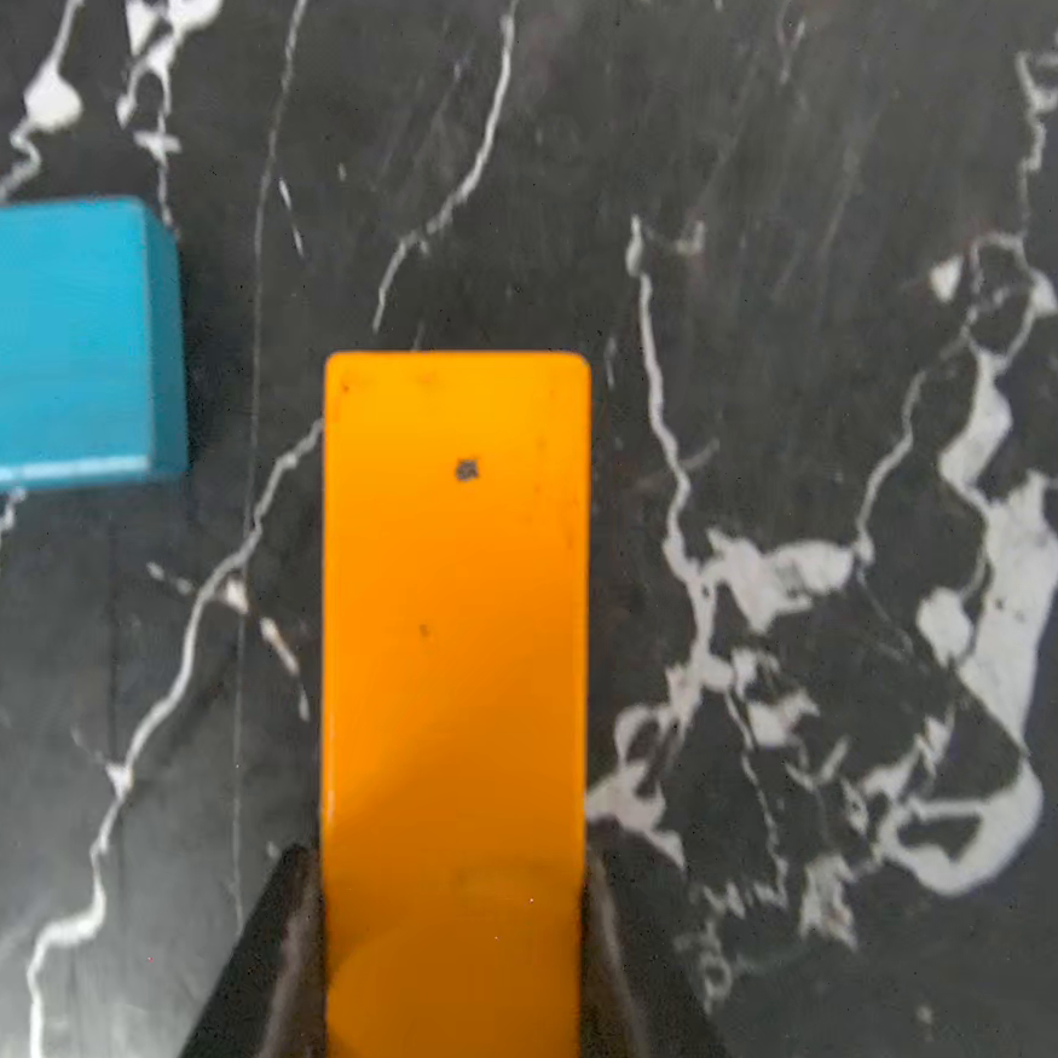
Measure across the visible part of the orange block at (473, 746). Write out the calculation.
Actual span ~ 2.5 cm
Endpoints: (324, 745), (584, 747)
Span in pixels = sqrt((584 - 324)**2 + (747 - 745)**2) = 260 px
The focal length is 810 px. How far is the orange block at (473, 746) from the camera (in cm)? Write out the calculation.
Distance from the camera = focal length * actual span / span in pixels = 810 * 2.5 / 260 = 7.8 cm
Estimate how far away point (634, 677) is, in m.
0.103
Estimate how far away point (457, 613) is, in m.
0.080
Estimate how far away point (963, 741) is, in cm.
10.5
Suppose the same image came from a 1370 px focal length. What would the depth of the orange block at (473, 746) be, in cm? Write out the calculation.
Distance from the camera = focal length * actual span / span in pixels = 1370 * 2.5 / 260 = 13.2 cm
